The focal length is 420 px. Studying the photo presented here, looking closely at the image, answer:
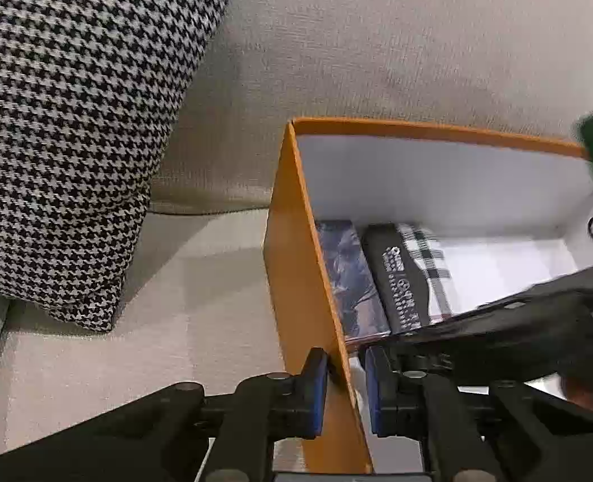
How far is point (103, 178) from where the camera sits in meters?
0.184

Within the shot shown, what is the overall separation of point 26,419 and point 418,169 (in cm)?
27.3

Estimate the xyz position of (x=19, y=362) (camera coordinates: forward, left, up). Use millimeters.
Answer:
(205, 169, -69)

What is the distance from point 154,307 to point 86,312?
1.69 inches

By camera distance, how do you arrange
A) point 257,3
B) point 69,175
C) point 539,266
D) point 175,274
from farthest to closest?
1. point 539,266
2. point 175,274
3. point 257,3
4. point 69,175

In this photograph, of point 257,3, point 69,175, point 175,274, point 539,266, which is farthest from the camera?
point 539,266

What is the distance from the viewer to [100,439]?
0.067 metres

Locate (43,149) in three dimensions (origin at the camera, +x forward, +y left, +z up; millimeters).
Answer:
(164, 117, 41)

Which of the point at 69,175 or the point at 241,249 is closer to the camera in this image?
the point at 69,175

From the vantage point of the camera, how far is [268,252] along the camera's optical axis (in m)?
0.256

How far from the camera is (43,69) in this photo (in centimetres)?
14.7

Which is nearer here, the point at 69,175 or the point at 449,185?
the point at 69,175

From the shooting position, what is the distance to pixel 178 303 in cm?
24.4

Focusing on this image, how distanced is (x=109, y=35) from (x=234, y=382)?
7.25 inches

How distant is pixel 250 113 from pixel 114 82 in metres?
0.105

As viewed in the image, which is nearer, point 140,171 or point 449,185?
point 140,171

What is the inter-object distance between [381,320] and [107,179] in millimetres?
164

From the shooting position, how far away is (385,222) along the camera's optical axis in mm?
281

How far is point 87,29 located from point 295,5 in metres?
0.122

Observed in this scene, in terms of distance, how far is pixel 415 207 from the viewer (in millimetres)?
271

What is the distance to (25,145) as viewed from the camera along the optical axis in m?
0.159

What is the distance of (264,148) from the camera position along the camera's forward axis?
0.271 meters

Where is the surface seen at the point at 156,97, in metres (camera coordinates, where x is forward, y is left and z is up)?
(0.181, 0.067, 0.066)
